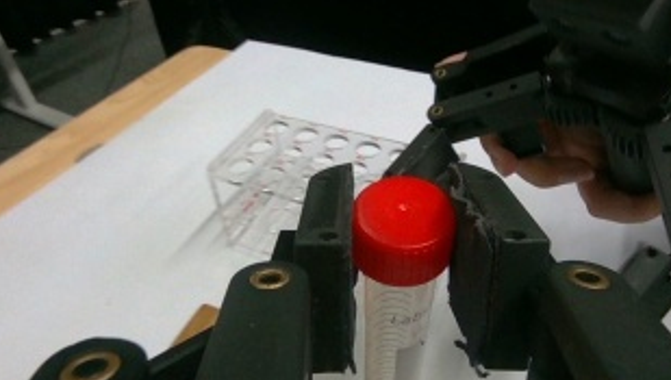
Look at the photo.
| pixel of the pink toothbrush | No pink toothbrush in this image. |
